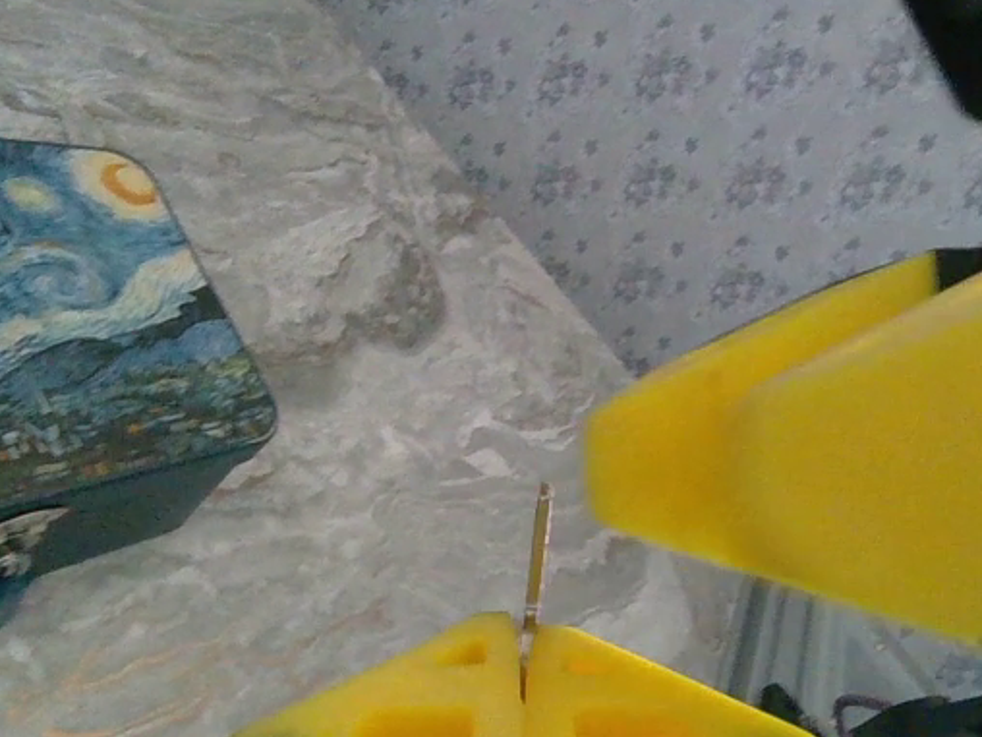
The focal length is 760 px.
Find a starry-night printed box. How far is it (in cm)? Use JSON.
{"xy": [70, 370], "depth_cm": 22.1}
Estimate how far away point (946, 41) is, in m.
0.125
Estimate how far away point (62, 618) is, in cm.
25.2
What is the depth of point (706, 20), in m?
0.589
